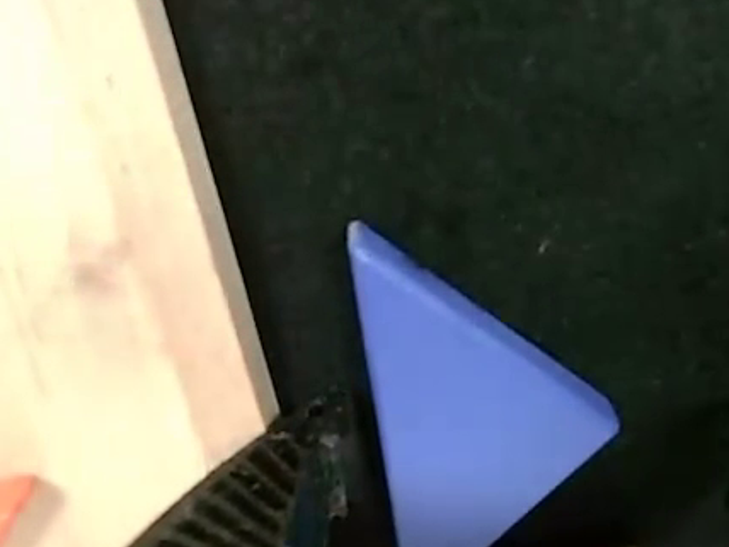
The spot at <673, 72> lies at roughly 4 inches from the camera.
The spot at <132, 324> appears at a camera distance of 5 inches.
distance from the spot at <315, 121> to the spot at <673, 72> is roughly 2 inches
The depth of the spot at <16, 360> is 5 inches.
